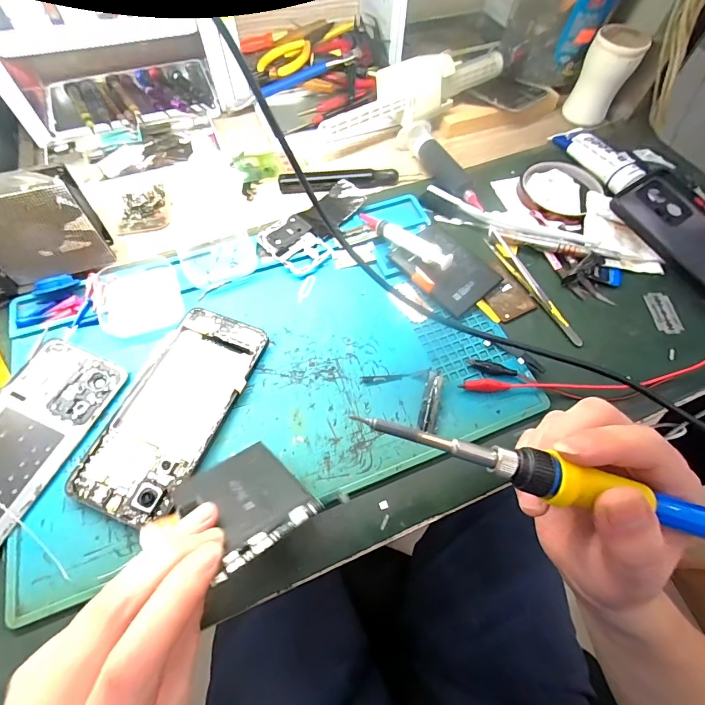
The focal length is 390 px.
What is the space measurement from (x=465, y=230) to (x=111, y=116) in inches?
15.81

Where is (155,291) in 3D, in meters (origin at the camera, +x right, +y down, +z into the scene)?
(-0.170, -0.052, 0.333)

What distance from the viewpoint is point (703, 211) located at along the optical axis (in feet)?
1.226

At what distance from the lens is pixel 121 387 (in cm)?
29.5

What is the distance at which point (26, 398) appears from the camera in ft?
0.926

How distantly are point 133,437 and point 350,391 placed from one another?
0.158 metres

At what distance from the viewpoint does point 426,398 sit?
0.291 m

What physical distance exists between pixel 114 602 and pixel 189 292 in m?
0.240

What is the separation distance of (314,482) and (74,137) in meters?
0.468

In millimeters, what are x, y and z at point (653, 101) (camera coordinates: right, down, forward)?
(345, -287, 442)

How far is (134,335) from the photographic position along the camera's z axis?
0.314m

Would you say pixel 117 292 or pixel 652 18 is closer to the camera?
pixel 117 292

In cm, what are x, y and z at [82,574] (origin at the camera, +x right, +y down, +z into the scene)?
(-16.7, 13.7, 23.9)

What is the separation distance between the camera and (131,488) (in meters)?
0.257

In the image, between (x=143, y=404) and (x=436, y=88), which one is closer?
(x=143, y=404)

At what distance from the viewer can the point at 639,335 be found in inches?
13.09

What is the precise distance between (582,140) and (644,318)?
0.734 ft

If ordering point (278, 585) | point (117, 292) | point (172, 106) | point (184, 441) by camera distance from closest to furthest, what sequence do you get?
1. point (278, 585)
2. point (184, 441)
3. point (117, 292)
4. point (172, 106)

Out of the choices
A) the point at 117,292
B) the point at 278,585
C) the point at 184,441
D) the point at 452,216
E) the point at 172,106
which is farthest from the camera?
the point at 172,106

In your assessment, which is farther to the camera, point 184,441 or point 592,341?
point 592,341

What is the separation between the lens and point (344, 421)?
0.289 metres

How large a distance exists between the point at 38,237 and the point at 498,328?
38.1 centimetres

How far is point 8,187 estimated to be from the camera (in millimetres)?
277
